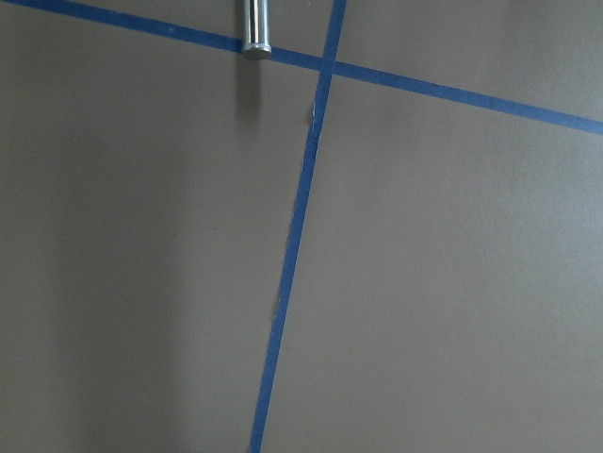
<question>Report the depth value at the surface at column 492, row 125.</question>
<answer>~35.9cm</answer>
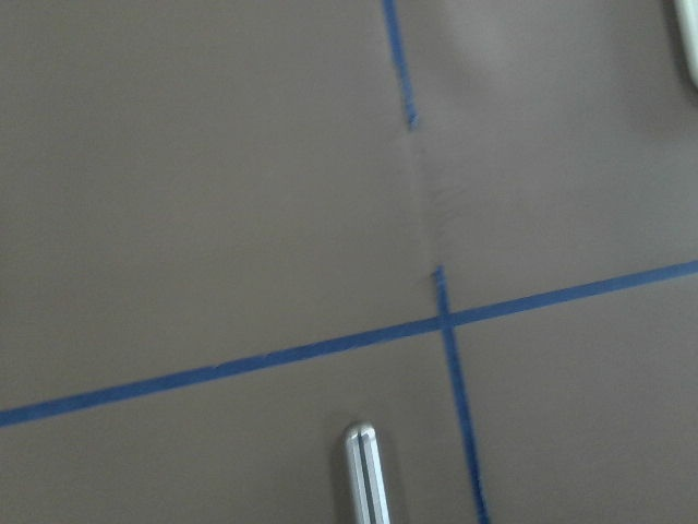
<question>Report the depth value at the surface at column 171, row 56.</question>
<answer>~41.0cm</answer>
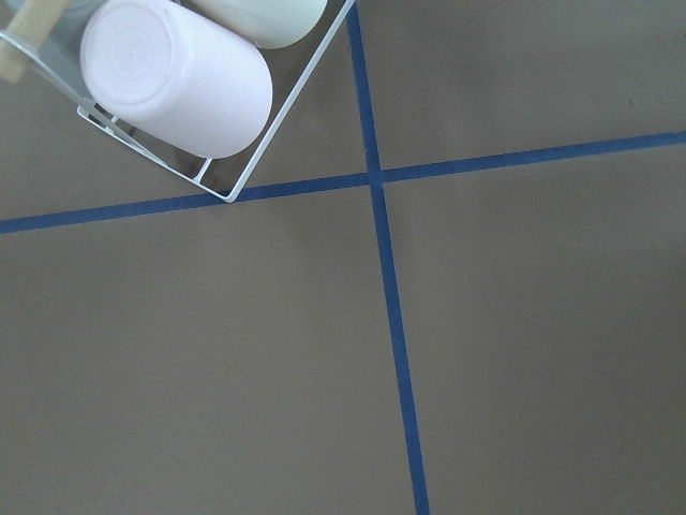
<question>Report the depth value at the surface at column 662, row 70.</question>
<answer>~39.1cm</answer>
